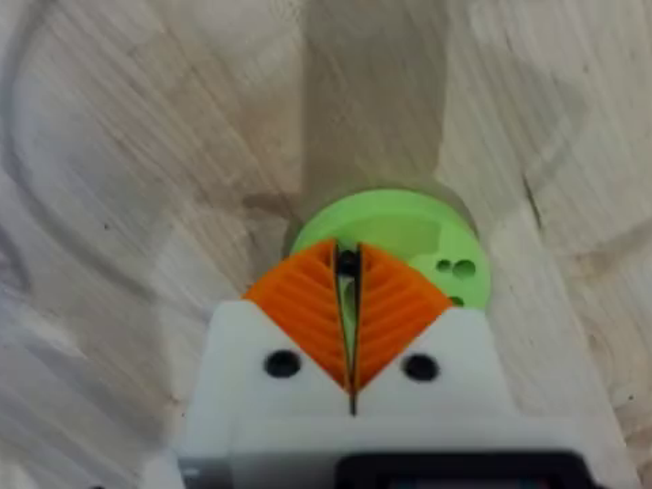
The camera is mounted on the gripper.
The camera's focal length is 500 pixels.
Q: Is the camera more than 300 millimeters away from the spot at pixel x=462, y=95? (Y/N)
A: N
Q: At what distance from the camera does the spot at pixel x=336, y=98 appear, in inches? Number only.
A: 7.3
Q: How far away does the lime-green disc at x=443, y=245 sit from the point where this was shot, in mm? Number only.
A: 199
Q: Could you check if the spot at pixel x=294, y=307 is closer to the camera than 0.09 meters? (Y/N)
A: N
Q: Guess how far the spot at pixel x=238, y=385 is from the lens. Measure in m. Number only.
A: 0.133
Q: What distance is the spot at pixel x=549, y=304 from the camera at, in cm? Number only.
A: 24.2
